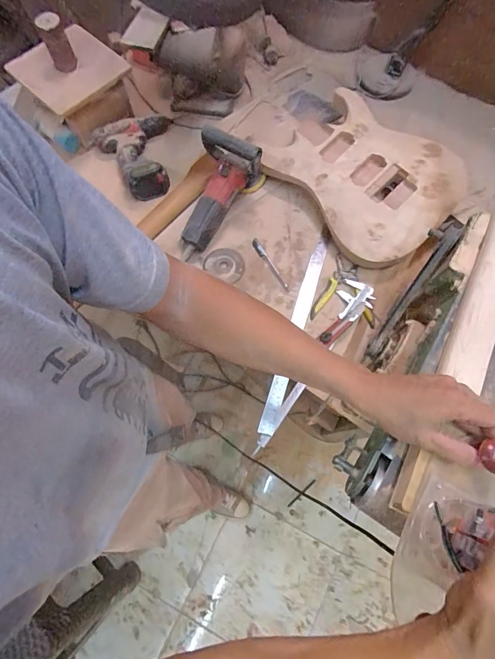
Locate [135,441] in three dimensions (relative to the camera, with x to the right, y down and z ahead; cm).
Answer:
(-13.2, 13.3, 42.3)

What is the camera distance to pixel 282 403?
0.686 metres

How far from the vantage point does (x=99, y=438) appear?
35.0 cm

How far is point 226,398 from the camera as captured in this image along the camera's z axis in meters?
1.414

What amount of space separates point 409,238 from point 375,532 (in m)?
0.981

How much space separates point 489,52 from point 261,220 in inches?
27.59

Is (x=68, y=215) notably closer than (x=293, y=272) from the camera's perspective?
Yes

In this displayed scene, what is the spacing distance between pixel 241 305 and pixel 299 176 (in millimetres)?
516

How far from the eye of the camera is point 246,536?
1.244 meters

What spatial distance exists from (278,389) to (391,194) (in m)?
0.470

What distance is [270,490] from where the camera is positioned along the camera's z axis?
128.9 centimetres

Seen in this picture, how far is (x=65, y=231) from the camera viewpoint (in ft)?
0.868

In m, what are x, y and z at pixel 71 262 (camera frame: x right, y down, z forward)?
(-0.136, -0.052, 0.278)

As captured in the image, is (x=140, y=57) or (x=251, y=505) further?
(x=251, y=505)

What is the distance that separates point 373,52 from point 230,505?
4.634 ft

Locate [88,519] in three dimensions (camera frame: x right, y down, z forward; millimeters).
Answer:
(-160, 191, 360)

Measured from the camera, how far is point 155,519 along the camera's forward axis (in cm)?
63.9

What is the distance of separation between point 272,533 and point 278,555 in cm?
7.2

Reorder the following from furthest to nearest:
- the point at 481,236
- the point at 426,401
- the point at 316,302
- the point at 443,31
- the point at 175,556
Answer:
the point at 175,556 → the point at 443,31 → the point at 316,302 → the point at 481,236 → the point at 426,401

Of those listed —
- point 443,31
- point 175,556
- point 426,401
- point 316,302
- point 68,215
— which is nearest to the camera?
point 68,215

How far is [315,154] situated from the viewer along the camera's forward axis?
0.776 m

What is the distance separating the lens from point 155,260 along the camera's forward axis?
336 mm

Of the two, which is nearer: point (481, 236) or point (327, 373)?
point (327, 373)
